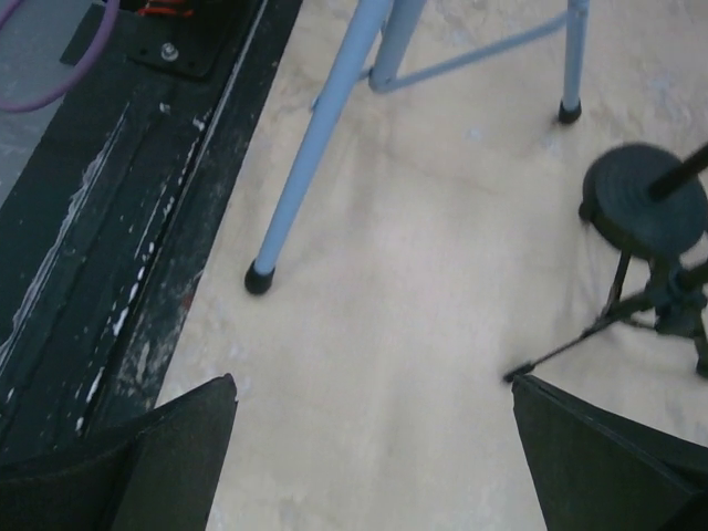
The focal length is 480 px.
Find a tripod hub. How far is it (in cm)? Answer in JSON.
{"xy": [647, 227], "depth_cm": 39.4}
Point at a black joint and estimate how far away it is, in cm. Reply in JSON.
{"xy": [257, 281], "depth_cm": 33.9}
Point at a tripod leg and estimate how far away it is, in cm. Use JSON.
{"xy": [706, 367], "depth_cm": 35.9}
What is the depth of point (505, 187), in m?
0.41
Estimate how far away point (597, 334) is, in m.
0.38
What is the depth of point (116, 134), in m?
0.38
